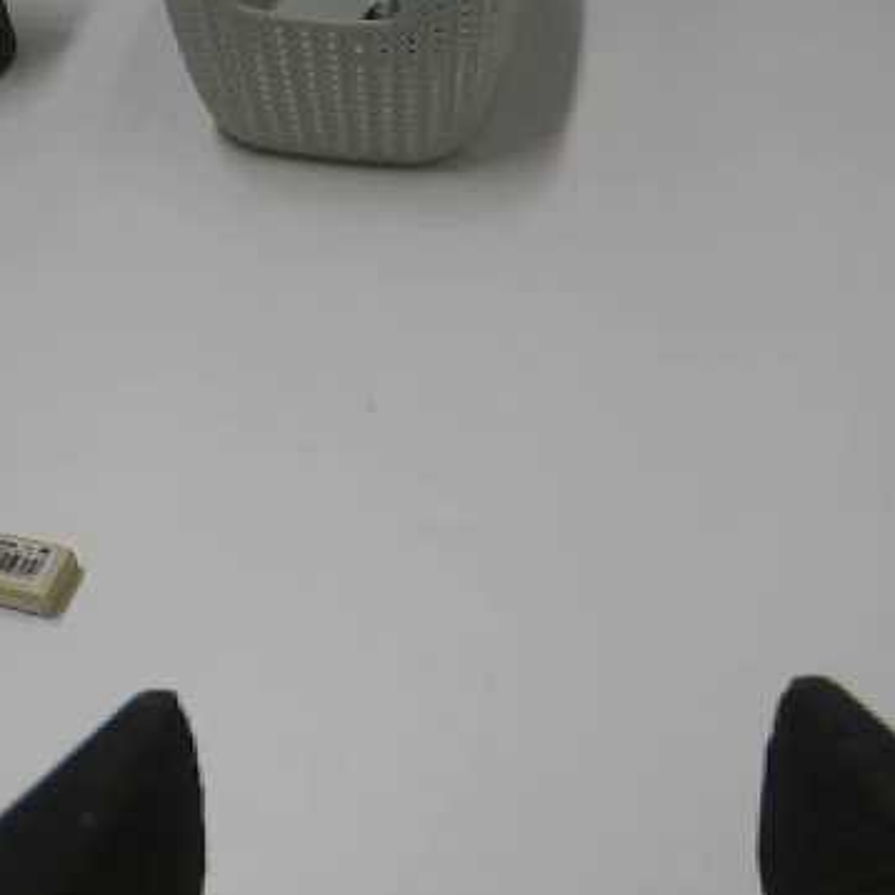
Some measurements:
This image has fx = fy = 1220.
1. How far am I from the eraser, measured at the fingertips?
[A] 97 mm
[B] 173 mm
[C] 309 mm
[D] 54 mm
[C] 309 mm
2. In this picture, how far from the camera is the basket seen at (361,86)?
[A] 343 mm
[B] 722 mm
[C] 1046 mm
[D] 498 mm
[D] 498 mm
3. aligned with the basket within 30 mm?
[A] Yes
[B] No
[B] No
